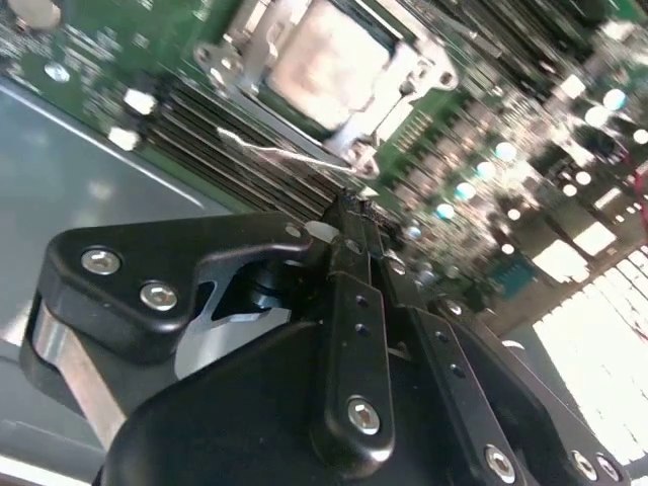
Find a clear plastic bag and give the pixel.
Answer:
(268,153)

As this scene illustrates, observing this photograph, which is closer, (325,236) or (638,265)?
(325,236)

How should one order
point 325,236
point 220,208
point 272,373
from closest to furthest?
point 272,373, point 325,236, point 220,208

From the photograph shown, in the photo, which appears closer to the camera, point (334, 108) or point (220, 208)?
point (334, 108)

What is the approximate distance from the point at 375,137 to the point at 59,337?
0.158 m

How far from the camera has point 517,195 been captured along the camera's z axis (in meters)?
0.213

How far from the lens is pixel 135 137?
0.185 meters

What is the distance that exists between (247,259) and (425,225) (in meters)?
0.150

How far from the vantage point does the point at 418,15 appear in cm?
16.7

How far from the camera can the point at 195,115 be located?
191 millimetres

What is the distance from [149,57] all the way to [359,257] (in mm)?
139

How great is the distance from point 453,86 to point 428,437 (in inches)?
6.25

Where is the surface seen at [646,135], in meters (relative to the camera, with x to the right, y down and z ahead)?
(0.149, -0.049, 0.182)

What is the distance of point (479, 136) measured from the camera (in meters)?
0.195

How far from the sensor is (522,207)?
0.214 metres

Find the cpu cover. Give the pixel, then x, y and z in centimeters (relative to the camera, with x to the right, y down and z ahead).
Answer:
(398, 74), at (3.3, -7.3, 17.5)

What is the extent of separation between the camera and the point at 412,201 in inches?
8.47

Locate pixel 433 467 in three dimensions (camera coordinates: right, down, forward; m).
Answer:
(0.019, 0.037, 0.066)

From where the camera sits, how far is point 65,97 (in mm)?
189
